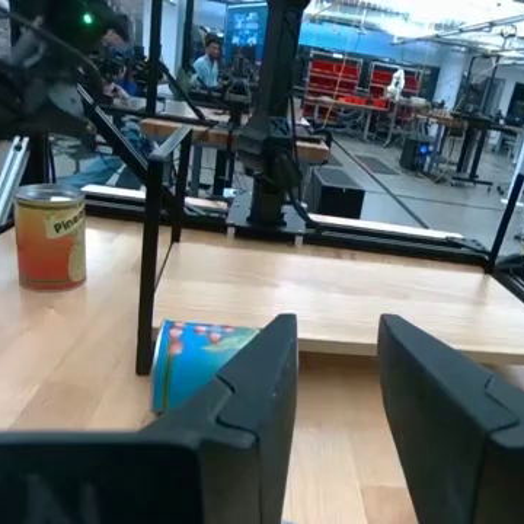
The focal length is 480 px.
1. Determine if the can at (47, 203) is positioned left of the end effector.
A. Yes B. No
A
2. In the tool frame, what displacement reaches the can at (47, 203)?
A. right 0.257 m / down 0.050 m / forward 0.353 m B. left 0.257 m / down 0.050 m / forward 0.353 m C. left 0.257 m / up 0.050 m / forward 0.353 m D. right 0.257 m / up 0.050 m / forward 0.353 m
B
